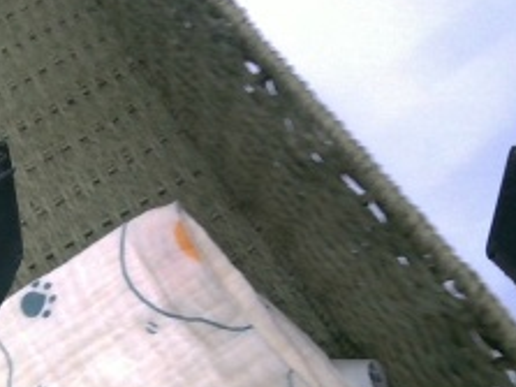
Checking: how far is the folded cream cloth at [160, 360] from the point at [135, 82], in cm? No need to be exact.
16 centimeters

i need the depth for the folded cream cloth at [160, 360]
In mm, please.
204 millimeters

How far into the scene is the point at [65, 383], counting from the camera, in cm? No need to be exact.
20 centimeters

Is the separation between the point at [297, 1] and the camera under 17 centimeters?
No

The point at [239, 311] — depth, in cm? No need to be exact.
21 centimeters

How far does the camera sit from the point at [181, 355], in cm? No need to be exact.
21 centimeters

